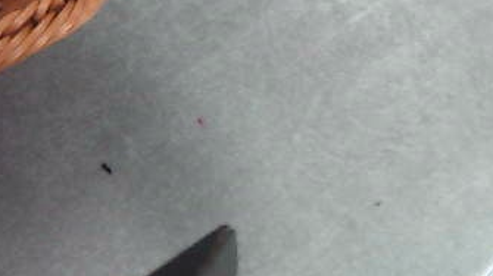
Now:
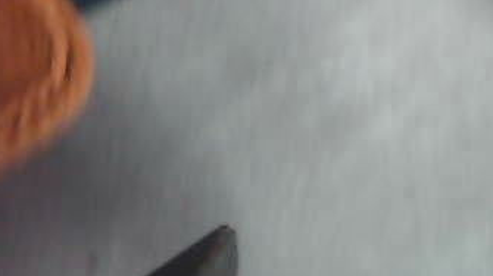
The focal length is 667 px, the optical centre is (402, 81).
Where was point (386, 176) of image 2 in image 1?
[399, 107]
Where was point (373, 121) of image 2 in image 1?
[388, 51]
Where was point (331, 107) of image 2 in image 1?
[347, 35]
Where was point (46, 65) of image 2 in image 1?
out of view
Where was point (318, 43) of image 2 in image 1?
out of view
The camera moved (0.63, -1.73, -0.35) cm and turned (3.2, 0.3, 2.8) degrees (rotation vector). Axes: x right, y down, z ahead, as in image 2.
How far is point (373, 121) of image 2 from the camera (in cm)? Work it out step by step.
In image 1: (388, 51)
Lens distortion: small
Without the rotation = (388, 51) rotated by (-3.2, -0.3, -2.8) degrees = (384, 89)
Disparity in y = 89 - 121 = -32 px
Pixels from centre = 89 - 81 = 8 px
Depth = (focal length * move down - pixels from centre * move ahead) / disparity = (667 * (-1.73) - 8 * (-0.35)) / (-32) = (-1153.91 - (-2.8)) / (-32) = -1151.11 / (-32) = 36.0 cm
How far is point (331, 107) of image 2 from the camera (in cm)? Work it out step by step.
In image 1: (347, 35)
Lens distortion: small
Without the rotation = (347, 35) rotated by (-3.2, -0.3, -2.8) degrees = (342, 75)
Disparity in y = 75 - 107 = -32 px
Pixels from centre = 75 - 81 = -6 px
Depth = (focal length * move down - pixels from centre * move ahead) / disparity = (667 * (-1.73) - (-6) * (-0.35)) / (-32) = (-1153.91 - 2.1) / (-32) = -1156.01 / (-32) = 36.1 cm
